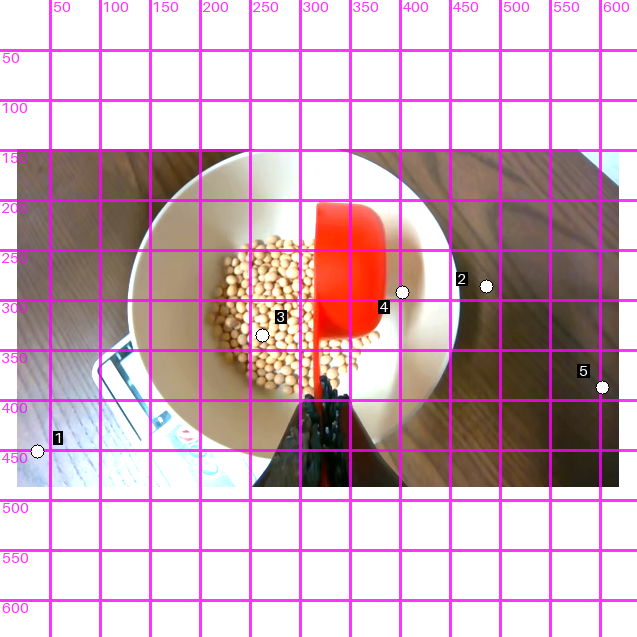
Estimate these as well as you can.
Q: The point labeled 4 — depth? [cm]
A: roughly 20 centimeters
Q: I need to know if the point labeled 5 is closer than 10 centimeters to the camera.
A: no
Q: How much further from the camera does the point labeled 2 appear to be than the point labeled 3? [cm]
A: roughly 5 centimeters
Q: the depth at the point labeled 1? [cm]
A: roughly 23 centimeters
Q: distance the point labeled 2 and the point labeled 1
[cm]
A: roughly 39 centimeters
